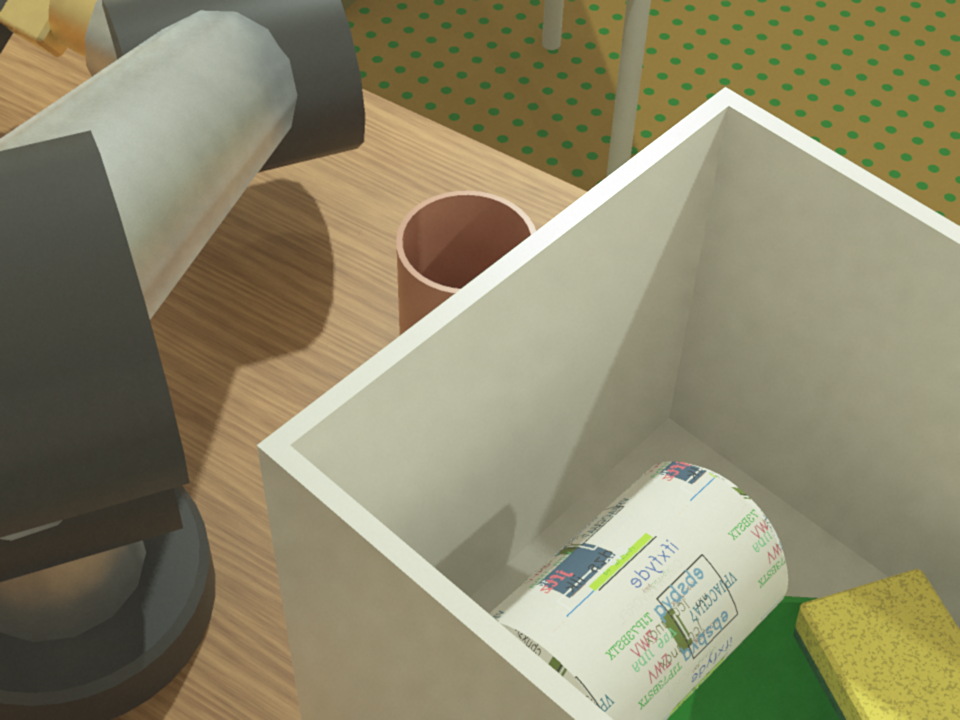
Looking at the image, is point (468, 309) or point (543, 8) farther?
point (543, 8)

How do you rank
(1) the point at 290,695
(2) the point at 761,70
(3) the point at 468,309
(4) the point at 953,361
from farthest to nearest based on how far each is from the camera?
(2) the point at 761,70 → (1) the point at 290,695 → (4) the point at 953,361 → (3) the point at 468,309

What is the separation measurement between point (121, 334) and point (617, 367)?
352mm

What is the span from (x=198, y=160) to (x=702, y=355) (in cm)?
28.4

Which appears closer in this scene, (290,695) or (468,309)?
(468,309)

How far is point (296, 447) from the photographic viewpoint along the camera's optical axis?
52.8cm

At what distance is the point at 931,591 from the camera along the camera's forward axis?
25.74 inches

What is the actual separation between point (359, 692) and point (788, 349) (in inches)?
9.96

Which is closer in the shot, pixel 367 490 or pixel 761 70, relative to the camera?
pixel 367 490

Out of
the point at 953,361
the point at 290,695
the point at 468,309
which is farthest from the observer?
the point at 290,695

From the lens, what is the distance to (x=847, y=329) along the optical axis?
664mm

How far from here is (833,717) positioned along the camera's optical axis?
690 mm

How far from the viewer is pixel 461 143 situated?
0.939 metres

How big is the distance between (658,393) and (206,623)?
249 millimetres

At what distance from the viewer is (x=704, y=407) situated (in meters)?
0.776

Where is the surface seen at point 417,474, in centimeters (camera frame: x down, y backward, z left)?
(4.6, -61.3, 2.5)

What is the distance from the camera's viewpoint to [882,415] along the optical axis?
0.680 meters

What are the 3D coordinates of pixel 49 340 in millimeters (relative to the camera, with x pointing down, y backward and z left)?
(-5, -390, 110)

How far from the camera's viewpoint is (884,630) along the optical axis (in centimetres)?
64.1

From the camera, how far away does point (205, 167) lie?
0.592 metres

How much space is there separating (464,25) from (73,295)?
6.597 ft

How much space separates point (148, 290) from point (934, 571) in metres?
0.406

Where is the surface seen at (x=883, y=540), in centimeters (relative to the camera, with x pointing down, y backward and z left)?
(8.6, -73.3, -19.3)
